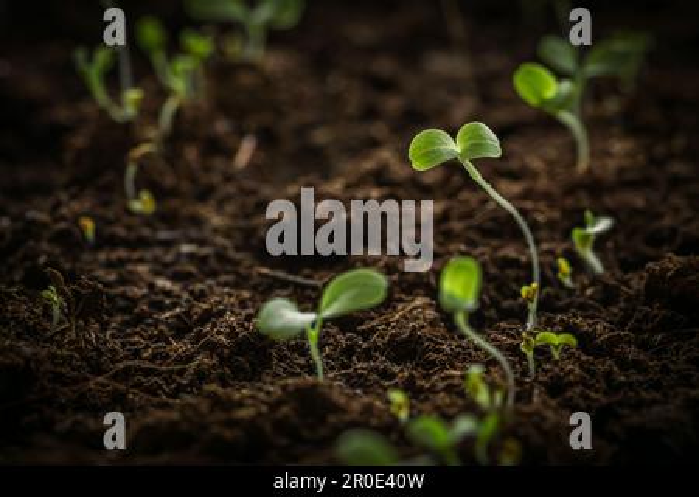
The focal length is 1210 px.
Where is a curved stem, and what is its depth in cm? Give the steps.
Location: (524, 230)
Edges: (468, 160), (535, 326)
Apparent span = sqrt((535 - 468)**2 + (326 - 160)**2) = 179 px
Physical span ~ 4.1 cm
Distance from the camera = focal length * physical span / apparent span = 1210 * 4.1 / 179 = 27.7 cm
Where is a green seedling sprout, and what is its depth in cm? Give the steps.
Location: (466, 154)
Edges: (438, 129), (535, 326)
Apparent span = sqrt((535 - 438)**2 + (326 - 129)**2) = 220 px
Physical span ~ 4.9 cm
Distance from the camera = focal length * physical span / apparent span = 1210 * 4.9 / 220 = 26.9 cm
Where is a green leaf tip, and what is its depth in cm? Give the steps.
Location: (353, 292)
Edges: (319, 309), (386, 278)
Apparent span = sqrt((386 - 319)**2 + (309 - 278)**2) = 74 px
Physical span ~ 1.5 cm
Distance from the camera = focal length * physical span / apparent span = 1210 * 1.5 / 74 = 24.5 cm
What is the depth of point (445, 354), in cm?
27.4
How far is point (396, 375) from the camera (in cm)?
26.9
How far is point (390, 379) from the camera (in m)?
0.270
